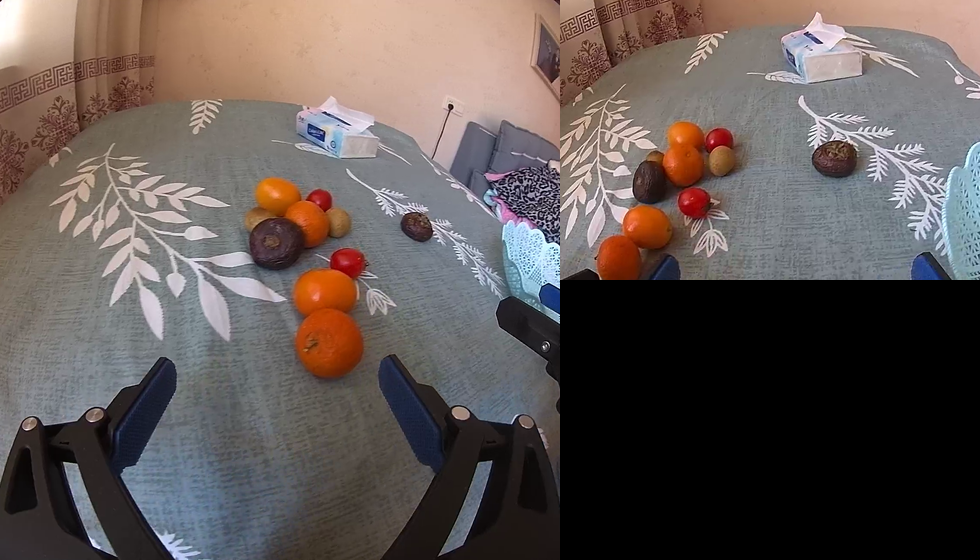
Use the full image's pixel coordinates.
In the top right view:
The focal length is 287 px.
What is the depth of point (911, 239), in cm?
20.1
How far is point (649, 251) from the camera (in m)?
0.21
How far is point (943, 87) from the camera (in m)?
0.38
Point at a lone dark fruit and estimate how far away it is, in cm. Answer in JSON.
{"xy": [834, 158], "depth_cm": 24.9}
